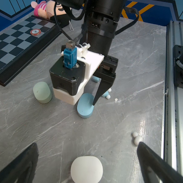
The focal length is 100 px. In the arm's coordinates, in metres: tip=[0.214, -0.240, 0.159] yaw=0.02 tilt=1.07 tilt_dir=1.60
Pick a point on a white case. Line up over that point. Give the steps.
White case: at (86, 169)
Where the gripper would land: (87, 157)
Error right in the picture ≈ -0.001 m
Error up in the picture ≈ -0.017 m
Picture right, in the arm's axes = (cos(yaw), sin(yaw)) = (cos(0.02), sin(0.02)) = (1.000, 0.020)
Picture up, in the arm's axes = (-sin(yaw), cos(yaw)) = (-0.020, 1.000)
Move = error right · picture right + error up · picture up = -0.001 · (1.000, 0.020) + (-0.017) · (-0.020, 1.000) = (-0.001, -0.017) m
Target = tip + move = (0.214, -0.240) + (-0.001, -0.017) = (0.213, -0.257) m
Distance to move = √((-0.001)² + (-0.017)²) = 0.017 m
Lined up already (within 0.02 m)? 0.017 < 0.02, so yes
